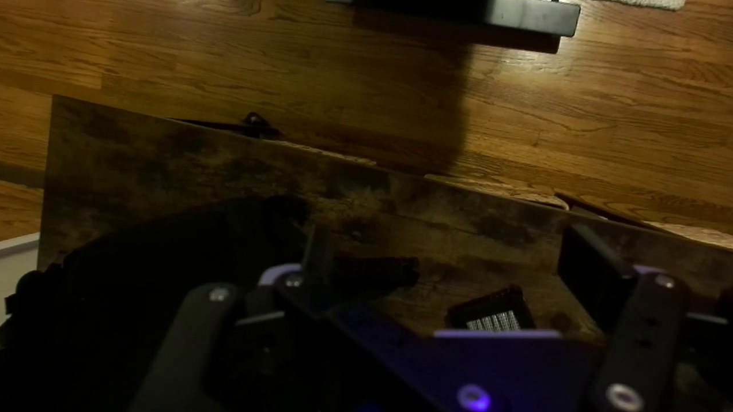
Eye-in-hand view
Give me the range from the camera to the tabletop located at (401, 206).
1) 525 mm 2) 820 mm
1) 525 mm

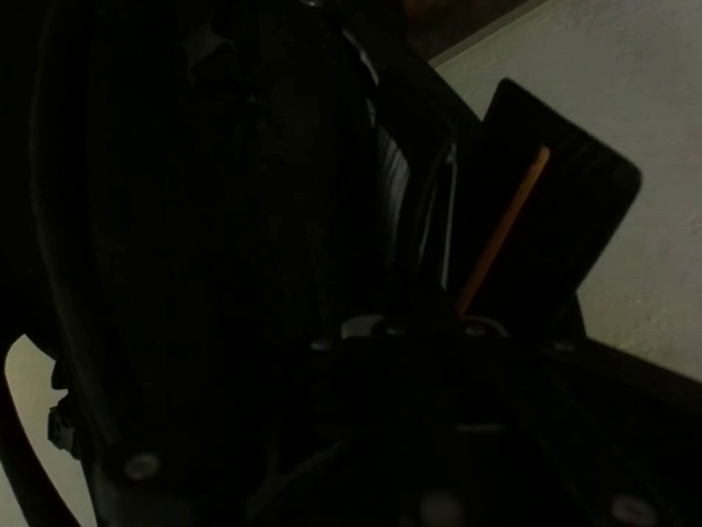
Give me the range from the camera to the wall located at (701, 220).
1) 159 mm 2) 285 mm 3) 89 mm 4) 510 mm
2) 285 mm

